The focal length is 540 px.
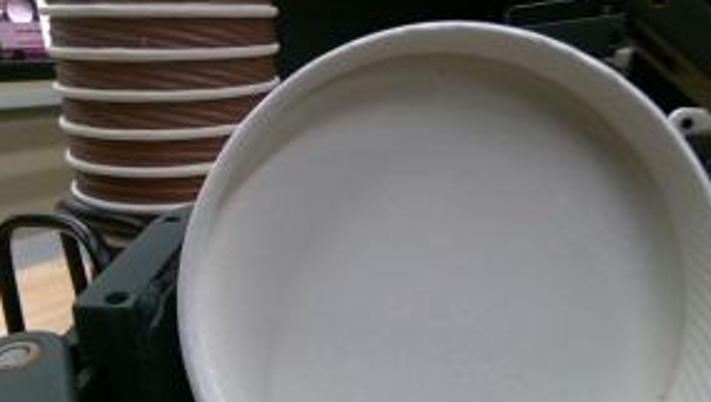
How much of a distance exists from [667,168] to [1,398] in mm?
91

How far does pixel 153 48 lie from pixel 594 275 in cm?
16.0

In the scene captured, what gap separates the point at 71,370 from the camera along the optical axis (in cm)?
6.6

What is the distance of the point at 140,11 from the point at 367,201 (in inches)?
5.28

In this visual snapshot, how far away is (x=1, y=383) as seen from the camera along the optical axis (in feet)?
0.205

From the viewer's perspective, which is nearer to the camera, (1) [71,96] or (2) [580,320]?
(2) [580,320]

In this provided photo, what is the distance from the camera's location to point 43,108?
147.0 centimetres

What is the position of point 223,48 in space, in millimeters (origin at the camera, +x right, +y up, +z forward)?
(-47, 54, 196)

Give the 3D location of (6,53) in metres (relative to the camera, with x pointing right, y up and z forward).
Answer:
(-1.097, 0.461, 1.723)

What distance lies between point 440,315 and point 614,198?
0.105ft

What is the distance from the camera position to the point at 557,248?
0.083m

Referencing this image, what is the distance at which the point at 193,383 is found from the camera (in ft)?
0.241

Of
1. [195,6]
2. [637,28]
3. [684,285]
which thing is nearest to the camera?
[684,285]

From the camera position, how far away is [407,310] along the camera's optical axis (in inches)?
3.27

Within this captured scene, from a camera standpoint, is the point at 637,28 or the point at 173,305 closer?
the point at 173,305

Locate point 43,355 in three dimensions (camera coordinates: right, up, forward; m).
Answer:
(-0.040, -0.020, 0.068)

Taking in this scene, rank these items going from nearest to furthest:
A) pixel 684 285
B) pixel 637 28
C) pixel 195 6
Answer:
pixel 684 285 < pixel 637 28 < pixel 195 6

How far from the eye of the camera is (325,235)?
0.277 ft

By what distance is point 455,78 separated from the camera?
0.277 ft

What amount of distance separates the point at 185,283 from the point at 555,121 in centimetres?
6.0

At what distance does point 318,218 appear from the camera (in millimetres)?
84

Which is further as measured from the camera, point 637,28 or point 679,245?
point 637,28

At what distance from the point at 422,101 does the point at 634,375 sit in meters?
0.052
